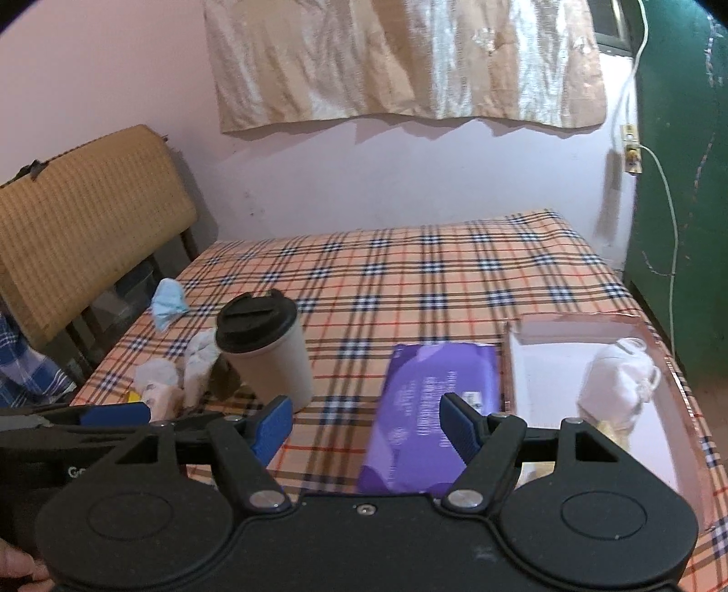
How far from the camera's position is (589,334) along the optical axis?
34.7cm

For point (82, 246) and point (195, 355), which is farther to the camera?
point (82, 246)

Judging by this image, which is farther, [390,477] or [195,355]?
[195,355]

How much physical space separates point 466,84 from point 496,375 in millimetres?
934

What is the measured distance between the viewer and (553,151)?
86.9 centimetres

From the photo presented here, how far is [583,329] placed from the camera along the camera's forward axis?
34.8cm

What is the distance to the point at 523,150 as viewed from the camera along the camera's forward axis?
895 mm

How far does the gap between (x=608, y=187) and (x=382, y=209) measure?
0.82m

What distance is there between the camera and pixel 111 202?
29.54 inches

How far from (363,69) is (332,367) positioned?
3.018ft

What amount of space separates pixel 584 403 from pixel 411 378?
18.1cm

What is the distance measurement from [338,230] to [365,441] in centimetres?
98.8

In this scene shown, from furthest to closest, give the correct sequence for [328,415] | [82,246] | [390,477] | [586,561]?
[82,246] > [328,415] > [390,477] > [586,561]

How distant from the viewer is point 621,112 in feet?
2.33

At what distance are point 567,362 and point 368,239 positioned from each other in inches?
17.73

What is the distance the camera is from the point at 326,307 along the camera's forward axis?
0.50 m

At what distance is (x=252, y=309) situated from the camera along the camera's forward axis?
302mm

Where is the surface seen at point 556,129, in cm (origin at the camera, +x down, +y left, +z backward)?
(-60.5, -59.9, -82.3)

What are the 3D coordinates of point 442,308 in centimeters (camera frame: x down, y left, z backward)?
(-1.6, -10.2, -46.1)

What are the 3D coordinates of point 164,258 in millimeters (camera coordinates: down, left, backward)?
(-289, 952, -1353)

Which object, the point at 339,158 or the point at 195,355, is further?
the point at 339,158

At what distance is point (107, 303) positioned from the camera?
126.7 centimetres

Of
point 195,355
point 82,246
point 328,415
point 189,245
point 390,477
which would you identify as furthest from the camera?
point 189,245
